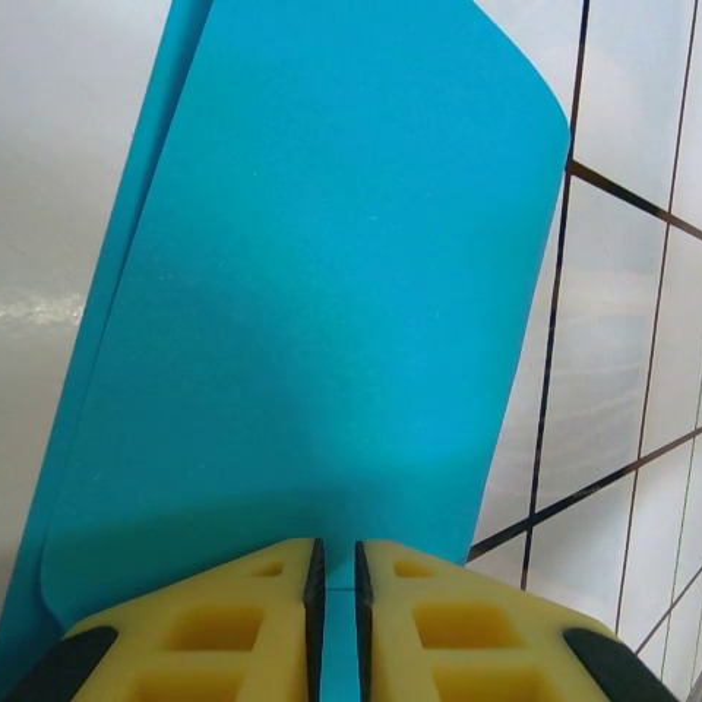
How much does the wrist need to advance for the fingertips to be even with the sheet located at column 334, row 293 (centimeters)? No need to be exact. 2 centimeters.
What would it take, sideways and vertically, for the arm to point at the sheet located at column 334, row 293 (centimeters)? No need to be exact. 0 centimeters to the left and 4 centimeters up to line up with the sheet located at column 334, row 293.
